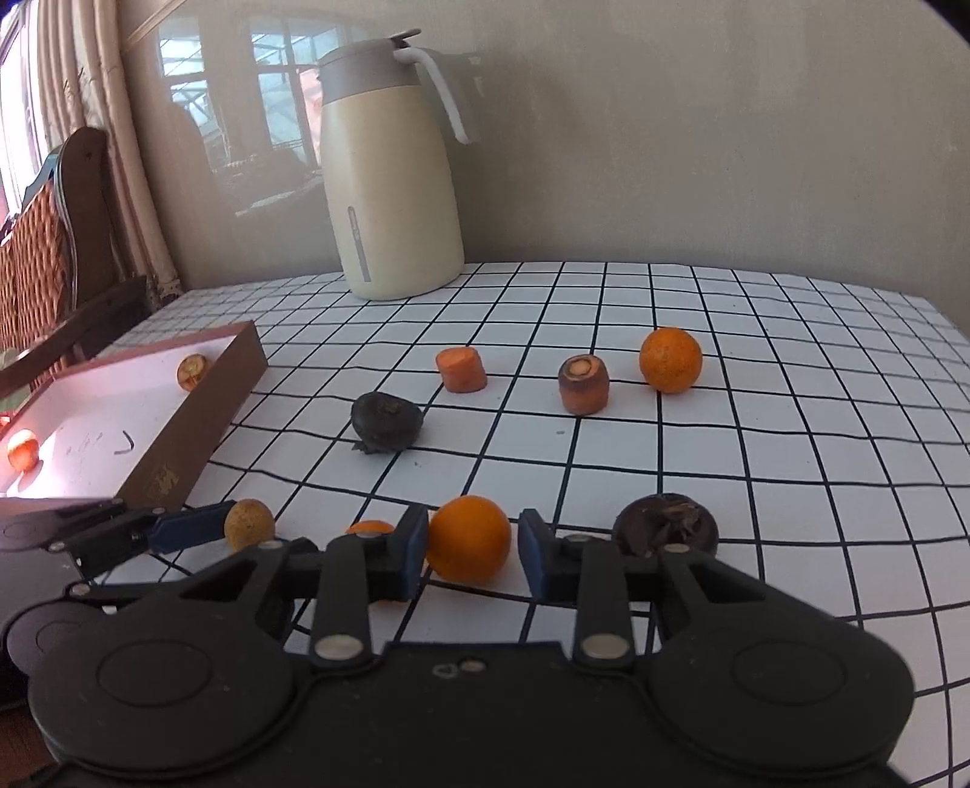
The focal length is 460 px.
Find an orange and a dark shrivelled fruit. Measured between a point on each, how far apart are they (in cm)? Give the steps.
Orange: pixel (672, 357), depth ≈ 24.1 cm
Dark shrivelled fruit: pixel (388, 422), depth ≈ 24.3 cm
Gap in the image plane ≈ 16.3 cm
Depth gap = 24.3 - 24.1 = 0.2 cm
Total distance = √(gap in the image plane² + depth gap²) = √(16.3² + 0.2²) = 16.3 cm
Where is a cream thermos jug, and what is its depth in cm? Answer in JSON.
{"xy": [388, 187], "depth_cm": 38.2}
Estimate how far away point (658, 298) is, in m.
0.373
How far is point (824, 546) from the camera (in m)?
0.152
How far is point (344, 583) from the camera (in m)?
0.074
